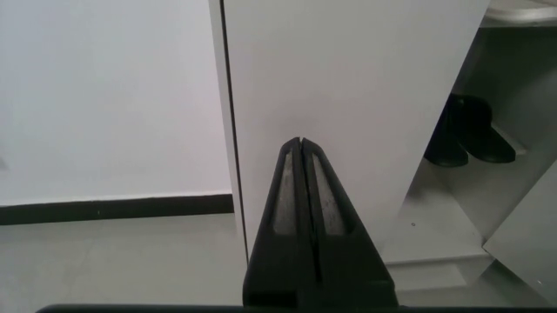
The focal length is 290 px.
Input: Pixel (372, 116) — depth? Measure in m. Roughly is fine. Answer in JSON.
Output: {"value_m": 0.30}
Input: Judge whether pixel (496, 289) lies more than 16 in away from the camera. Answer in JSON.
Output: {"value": true}
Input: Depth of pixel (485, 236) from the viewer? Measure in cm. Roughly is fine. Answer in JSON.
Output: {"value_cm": 54}
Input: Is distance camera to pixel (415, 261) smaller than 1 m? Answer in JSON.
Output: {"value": true}
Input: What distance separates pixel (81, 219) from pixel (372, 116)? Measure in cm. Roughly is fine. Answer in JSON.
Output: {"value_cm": 75}
